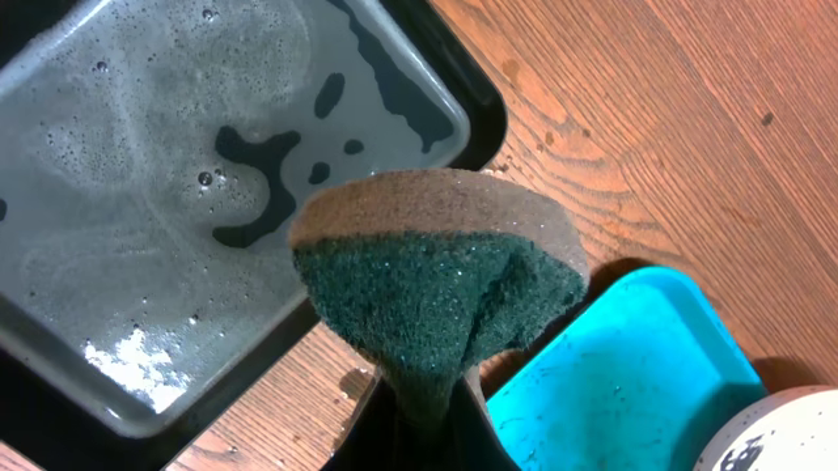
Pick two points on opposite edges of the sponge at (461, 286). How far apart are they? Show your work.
Actual size ≈ 4.1 cm
Endpoints: (371, 178), (512, 347)
Apparent size = sqrt((512 - 371)^2 + (347 - 178)^2) = 220 px
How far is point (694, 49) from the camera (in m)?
0.279
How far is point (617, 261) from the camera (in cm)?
28.5
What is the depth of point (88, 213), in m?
0.208
